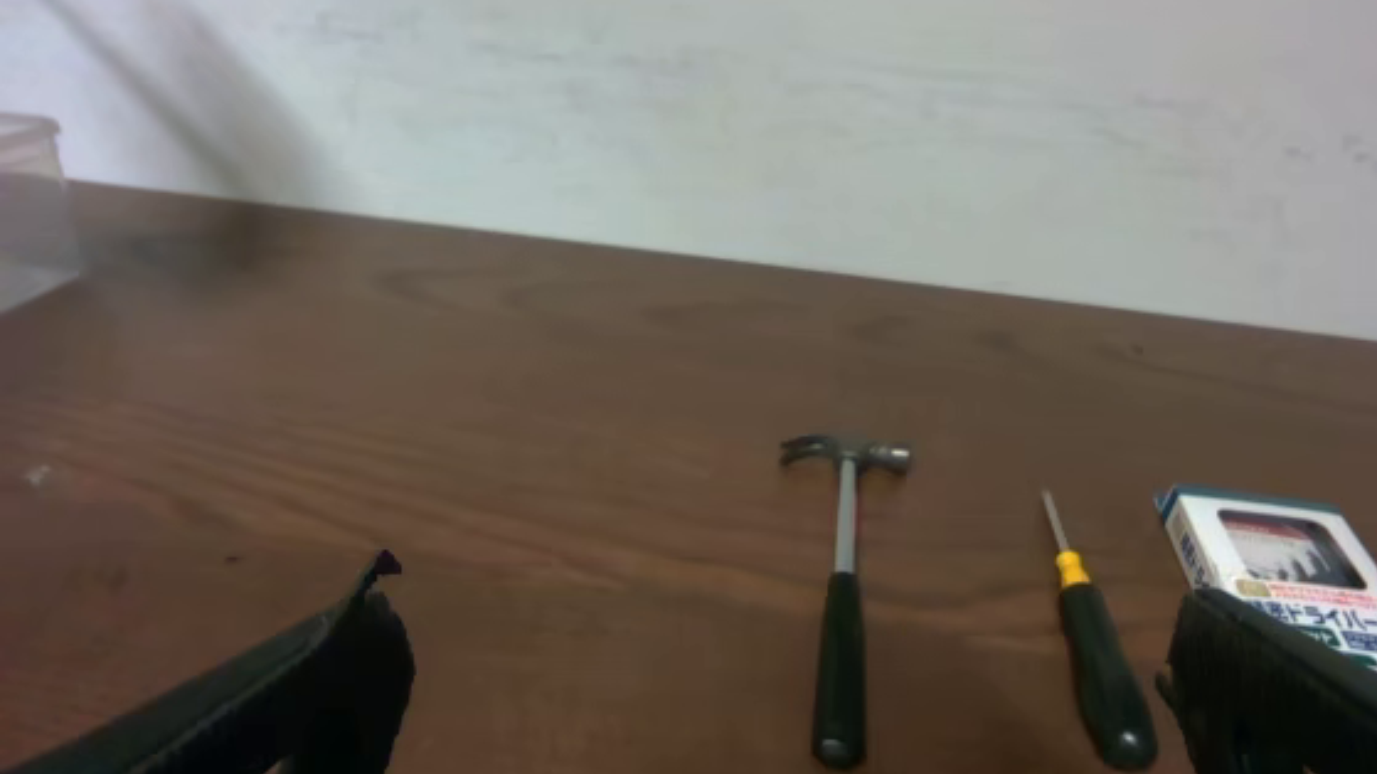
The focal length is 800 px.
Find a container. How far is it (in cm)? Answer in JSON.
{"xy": [40, 260], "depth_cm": 49.4}
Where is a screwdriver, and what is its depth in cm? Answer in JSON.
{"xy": [1114, 706], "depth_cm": 28.1}
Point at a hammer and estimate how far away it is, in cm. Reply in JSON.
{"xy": [856, 454], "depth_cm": 40.9}
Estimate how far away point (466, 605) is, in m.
0.313
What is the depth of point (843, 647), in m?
0.298
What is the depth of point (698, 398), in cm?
45.4
